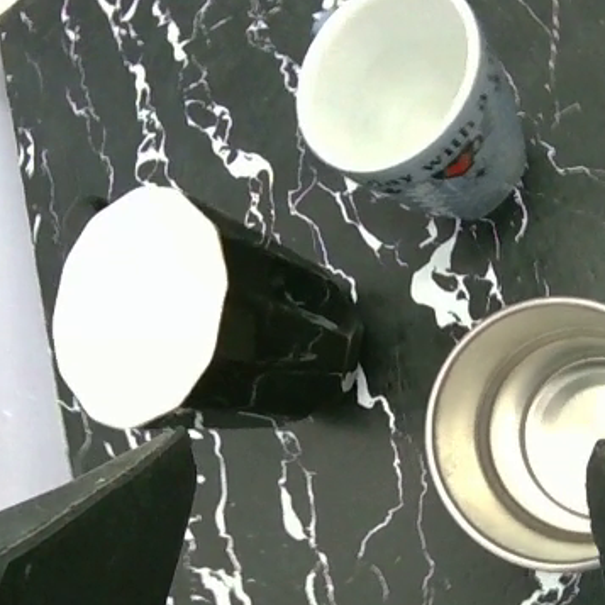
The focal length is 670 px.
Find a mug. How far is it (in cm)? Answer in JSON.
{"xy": [404, 90], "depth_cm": 22.0}
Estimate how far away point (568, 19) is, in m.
0.285
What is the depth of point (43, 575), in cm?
8.7
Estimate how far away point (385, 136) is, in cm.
21.9
